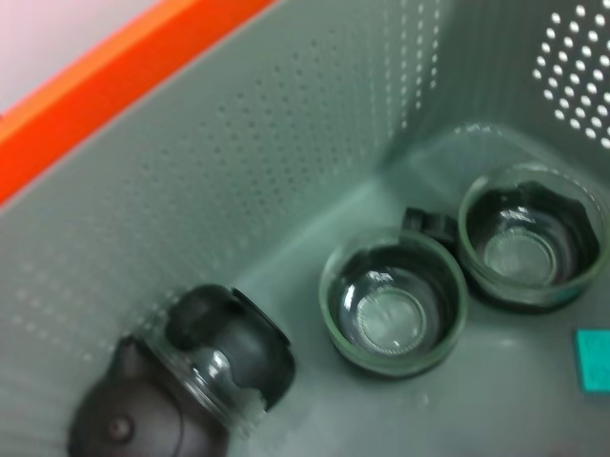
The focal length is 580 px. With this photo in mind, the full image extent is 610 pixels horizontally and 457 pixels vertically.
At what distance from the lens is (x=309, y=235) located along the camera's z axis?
36.5 centimetres

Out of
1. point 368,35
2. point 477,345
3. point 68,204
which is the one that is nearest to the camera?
point 68,204

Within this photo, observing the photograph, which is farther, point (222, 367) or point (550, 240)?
point (550, 240)

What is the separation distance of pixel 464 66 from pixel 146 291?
216 millimetres

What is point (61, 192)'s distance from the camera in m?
0.218

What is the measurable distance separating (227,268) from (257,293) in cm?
2.7

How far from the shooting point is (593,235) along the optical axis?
307mm

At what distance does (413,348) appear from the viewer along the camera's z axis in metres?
0.326

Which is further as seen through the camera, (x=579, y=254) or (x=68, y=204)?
(x=579, y=254)

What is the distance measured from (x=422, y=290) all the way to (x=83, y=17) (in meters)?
0.218

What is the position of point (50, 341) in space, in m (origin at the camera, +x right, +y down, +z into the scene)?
(-0.115, 0.051, 0.272)

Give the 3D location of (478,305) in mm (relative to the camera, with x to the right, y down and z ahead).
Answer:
(102, 42, 331)

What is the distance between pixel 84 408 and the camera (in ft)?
0.980

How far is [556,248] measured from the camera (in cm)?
33.2

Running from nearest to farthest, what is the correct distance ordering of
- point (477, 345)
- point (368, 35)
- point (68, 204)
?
point (68, 204) → point (368, 35) → point (477, 345)

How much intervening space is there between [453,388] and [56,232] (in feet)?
0.706

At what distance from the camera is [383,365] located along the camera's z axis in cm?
29.0

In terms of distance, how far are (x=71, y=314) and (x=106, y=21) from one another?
131 millimetres

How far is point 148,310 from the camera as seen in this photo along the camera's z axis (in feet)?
1.029

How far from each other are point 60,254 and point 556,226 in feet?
0.848

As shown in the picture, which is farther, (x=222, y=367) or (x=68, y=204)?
(x=222, y=367)

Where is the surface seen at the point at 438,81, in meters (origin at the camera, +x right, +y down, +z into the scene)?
(0.080, -0.087, 0.335)

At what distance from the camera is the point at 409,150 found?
373 millimetres
